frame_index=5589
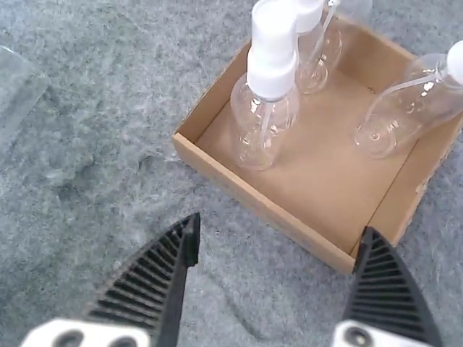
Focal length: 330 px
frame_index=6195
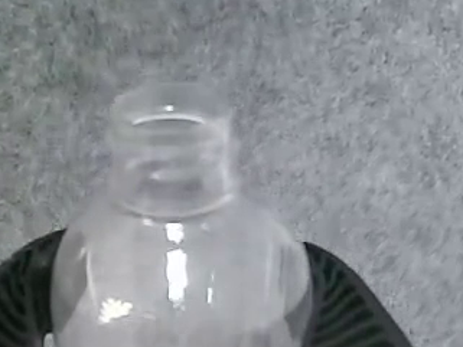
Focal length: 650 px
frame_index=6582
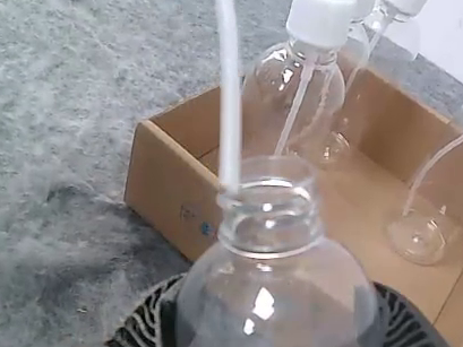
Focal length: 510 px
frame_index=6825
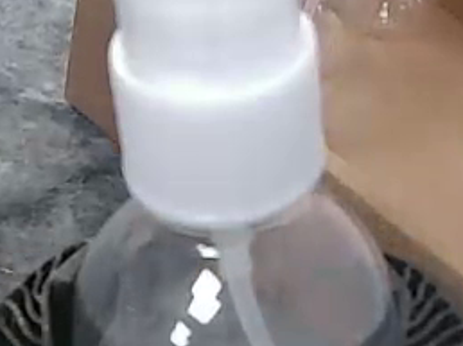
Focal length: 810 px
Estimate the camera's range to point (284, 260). Estimated at 0.097 m.
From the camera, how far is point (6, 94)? About 0.247 m from the camera.
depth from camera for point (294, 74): Estimated at 0.082 m.
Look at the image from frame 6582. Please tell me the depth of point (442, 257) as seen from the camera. It's roughly 0.279 m from the lens.
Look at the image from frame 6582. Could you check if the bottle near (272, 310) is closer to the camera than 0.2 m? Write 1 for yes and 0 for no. 1
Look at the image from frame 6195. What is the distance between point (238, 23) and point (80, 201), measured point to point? The distance is about 0.094 m.
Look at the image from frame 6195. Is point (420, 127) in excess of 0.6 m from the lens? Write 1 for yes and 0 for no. 0
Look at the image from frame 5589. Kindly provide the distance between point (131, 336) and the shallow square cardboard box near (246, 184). Roughly 0.138 m in a straight line.
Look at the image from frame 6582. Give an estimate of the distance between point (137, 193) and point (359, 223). approx 0.126 m
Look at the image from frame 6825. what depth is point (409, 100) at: The camera is 0.285 m from point (409, 100).
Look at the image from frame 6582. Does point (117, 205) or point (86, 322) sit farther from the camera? It would be point (117, 205).
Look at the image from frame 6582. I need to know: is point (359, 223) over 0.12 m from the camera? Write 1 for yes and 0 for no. 1
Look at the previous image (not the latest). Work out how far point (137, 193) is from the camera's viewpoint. Its depth is about 0.240 m.
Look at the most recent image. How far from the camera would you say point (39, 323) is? Maybe 0.111 m.
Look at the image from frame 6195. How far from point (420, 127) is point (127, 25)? Around 0.138 m.
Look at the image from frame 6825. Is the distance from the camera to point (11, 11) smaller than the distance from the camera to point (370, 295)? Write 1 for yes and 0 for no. 0
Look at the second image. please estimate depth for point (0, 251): Roughly 0.233 m from the viewpoint.
